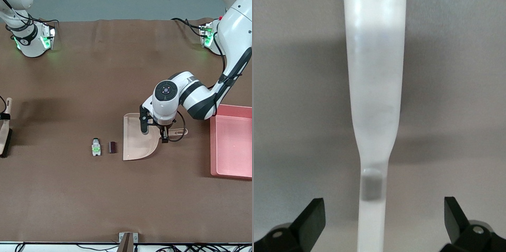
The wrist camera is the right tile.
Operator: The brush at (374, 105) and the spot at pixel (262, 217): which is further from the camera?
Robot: spot at pixel (262, 217)
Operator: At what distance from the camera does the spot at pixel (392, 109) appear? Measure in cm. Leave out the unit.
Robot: 16.3
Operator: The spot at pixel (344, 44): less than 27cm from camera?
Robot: yes
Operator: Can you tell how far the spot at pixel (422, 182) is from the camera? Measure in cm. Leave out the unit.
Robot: 24.4
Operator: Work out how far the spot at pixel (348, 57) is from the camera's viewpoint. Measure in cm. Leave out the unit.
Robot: 15.5
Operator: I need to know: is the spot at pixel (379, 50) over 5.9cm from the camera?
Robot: yes
